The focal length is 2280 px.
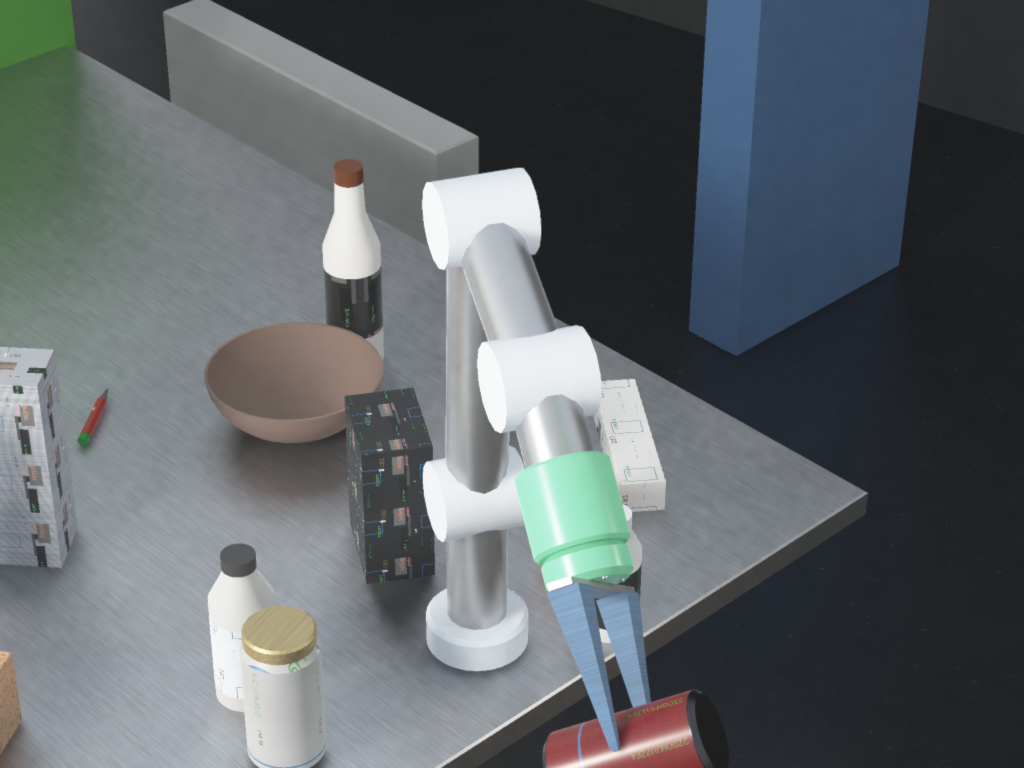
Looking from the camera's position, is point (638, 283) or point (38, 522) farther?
point (638, 283)

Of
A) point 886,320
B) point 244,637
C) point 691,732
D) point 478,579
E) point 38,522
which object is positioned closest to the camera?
point 691,732

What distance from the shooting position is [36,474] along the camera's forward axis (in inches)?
81.85

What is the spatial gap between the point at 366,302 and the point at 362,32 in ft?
8.112

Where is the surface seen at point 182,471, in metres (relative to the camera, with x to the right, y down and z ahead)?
(-0.327, 0.087, 2.267)

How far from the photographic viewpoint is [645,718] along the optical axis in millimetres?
1628

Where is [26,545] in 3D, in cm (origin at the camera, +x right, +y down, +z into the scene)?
(-45.3, 15.1, 212.7)

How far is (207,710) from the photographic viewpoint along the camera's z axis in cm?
197.7

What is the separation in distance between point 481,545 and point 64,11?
4.518 feet

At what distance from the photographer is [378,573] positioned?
2117 millimetres

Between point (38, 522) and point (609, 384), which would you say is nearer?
point (38, 522)

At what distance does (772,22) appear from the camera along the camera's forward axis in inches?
134.79

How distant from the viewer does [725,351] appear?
3753mm

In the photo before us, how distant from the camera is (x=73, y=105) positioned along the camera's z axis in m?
2.922

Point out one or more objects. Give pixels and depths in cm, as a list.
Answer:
- box (389,485): 206.3 cm

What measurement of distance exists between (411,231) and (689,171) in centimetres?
106.2

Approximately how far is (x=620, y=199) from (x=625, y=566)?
8.359ft

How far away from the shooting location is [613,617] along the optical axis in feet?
5.623
